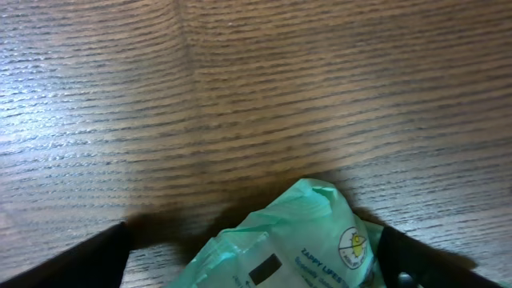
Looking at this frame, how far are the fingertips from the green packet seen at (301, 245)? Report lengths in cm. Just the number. 2
